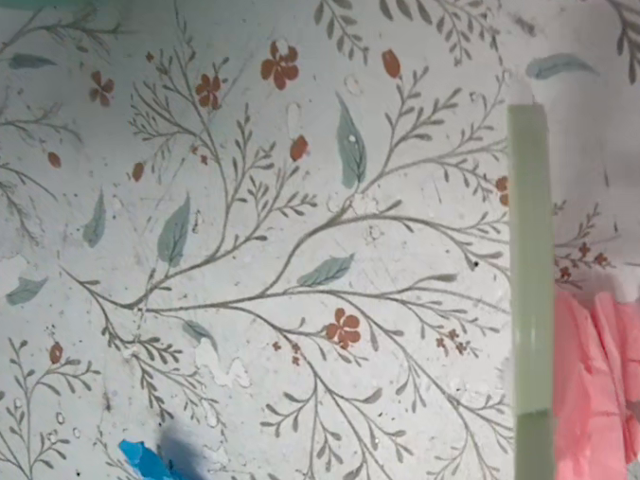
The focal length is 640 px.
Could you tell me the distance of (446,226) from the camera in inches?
9.18

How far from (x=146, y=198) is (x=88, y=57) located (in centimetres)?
6.0

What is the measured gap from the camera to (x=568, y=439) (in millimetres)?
198

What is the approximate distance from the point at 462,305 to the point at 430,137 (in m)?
0.057

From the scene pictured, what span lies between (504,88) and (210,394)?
179 mm

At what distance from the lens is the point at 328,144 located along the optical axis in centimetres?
26.2

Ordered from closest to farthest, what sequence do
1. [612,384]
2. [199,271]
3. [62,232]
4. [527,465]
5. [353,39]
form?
[527,465] → [612,384] → [353,39] → [199,271] → [62,232]

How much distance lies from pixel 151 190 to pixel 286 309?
0.079 meters

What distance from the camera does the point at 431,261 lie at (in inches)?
9.34

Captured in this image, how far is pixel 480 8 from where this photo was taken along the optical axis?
22.3 cm

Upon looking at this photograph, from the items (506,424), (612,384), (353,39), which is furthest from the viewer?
(353,39)

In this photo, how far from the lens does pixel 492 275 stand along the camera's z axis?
222 mm

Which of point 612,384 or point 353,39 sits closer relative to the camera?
point 612,384

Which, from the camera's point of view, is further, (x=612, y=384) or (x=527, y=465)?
(x=612, y=384)

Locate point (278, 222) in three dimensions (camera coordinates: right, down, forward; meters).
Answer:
(-0.013, -0.005, 0.278)

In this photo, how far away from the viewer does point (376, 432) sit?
0.835 ft

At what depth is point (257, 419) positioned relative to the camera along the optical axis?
0.291 meters

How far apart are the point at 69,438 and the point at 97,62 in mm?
167

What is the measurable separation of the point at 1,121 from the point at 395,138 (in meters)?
0.207

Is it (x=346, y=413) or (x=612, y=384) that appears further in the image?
(x=346, y=413)

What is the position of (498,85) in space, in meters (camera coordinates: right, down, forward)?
(0.061, -0.049, 0.220)

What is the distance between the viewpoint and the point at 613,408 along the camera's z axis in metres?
0.191

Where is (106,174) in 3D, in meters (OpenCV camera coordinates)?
(-0.085, -0.023, 0.333)
